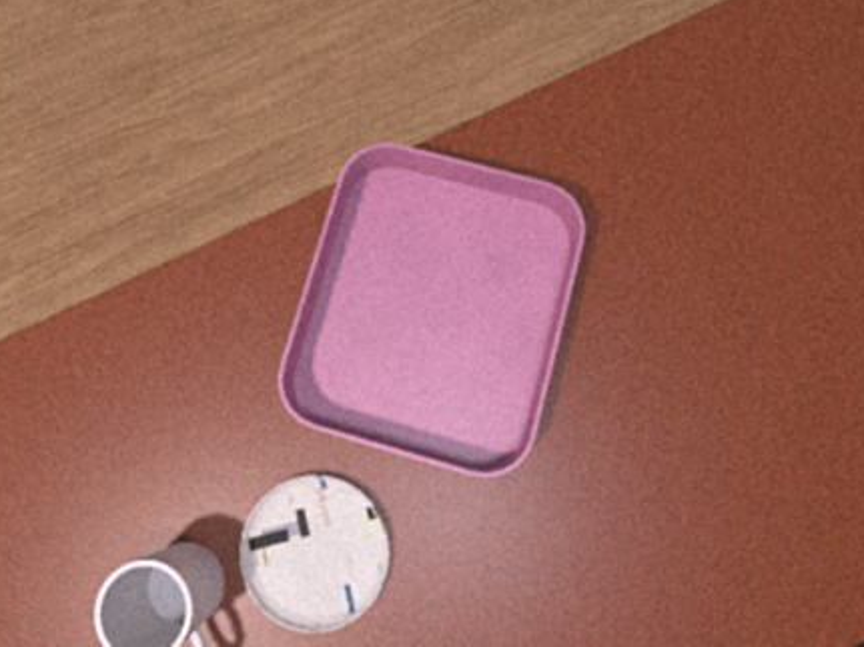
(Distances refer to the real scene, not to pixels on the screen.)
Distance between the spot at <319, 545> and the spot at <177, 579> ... 0.142 meters
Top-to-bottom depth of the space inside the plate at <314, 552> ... 0.012 meters
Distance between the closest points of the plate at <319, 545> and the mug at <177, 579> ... 0.022 meters
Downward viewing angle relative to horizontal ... 82°
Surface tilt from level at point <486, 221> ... 0°
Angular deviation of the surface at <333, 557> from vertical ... 90°
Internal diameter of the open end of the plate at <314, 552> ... 0.137 meters
